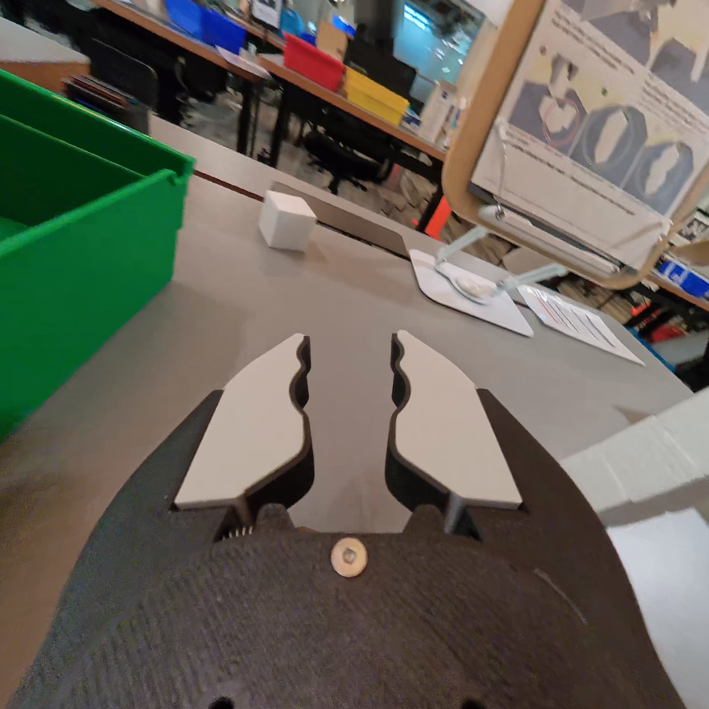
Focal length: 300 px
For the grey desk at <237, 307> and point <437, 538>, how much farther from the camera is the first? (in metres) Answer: 0.223 metres
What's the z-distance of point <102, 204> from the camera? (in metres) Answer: 0.138 metres
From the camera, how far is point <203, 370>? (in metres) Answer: 0.217 metres
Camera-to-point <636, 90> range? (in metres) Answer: 0.335 metres
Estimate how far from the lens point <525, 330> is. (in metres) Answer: 0.506 metres
